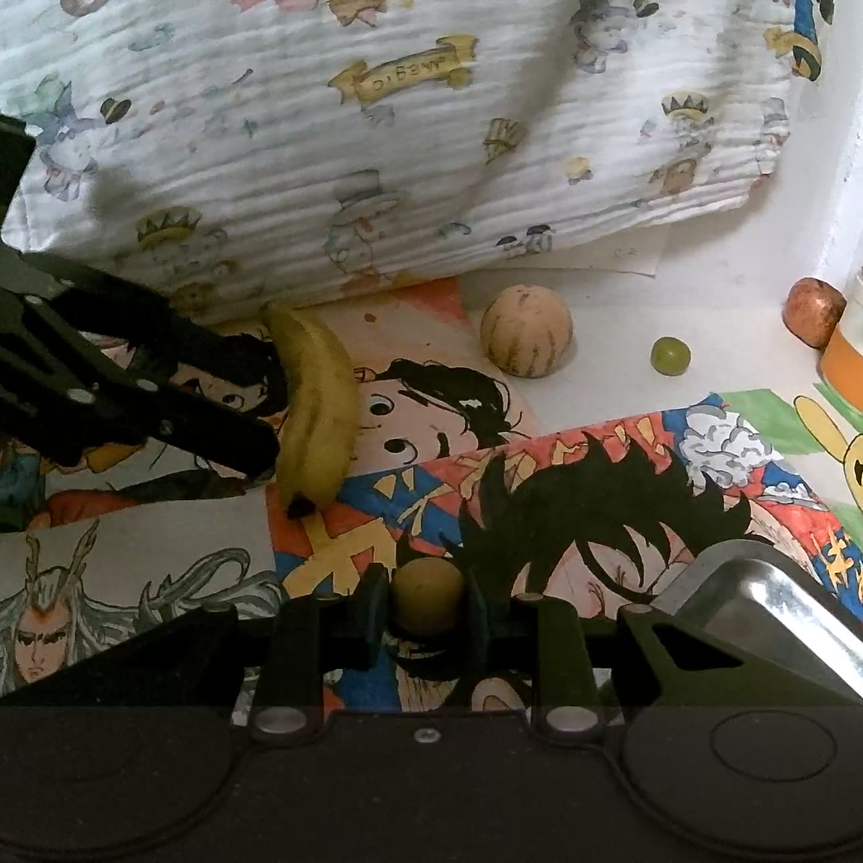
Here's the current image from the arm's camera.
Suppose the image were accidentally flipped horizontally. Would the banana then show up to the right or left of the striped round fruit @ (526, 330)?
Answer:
right
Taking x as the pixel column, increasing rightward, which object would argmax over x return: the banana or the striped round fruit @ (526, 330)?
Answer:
the striped round fruit
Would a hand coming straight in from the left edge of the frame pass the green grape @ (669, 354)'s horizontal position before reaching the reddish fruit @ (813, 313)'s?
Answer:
yes
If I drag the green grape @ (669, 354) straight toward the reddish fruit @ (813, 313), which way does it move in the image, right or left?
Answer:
right
